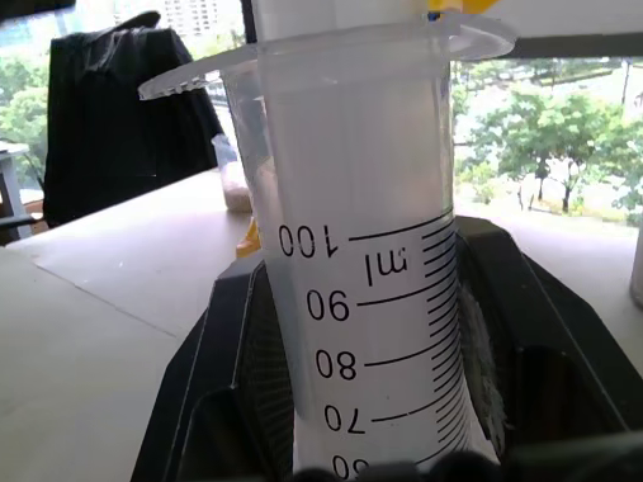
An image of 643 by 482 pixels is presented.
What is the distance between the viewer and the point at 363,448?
0.288ft

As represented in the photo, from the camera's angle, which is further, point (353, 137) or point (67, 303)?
point (67, 303)

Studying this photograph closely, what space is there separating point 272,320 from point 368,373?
18 mm

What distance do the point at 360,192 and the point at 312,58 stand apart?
20mm

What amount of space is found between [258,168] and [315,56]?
19 millimetres

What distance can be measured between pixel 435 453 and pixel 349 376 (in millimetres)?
24

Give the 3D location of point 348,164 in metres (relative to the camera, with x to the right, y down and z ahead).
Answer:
(0.004, -0.011, 0.071)

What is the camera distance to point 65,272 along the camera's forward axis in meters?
0.555

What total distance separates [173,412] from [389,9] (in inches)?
2.43

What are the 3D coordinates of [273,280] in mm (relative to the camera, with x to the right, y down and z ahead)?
(-8, 7, 83)

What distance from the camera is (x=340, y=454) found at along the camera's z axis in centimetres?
9.0

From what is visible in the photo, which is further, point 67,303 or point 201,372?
point 67,303

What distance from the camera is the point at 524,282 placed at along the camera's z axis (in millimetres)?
71

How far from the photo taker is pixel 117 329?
0.446m

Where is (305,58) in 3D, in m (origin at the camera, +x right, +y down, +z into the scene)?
(-0.002, -0.025, 0.069)

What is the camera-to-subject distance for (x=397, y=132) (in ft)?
0.233

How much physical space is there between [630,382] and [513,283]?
0.018m

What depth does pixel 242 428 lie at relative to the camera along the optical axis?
0.064 metres

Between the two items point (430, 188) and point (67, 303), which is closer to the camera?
point (430, 188)

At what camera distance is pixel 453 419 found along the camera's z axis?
90mm

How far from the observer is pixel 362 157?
0.071 m
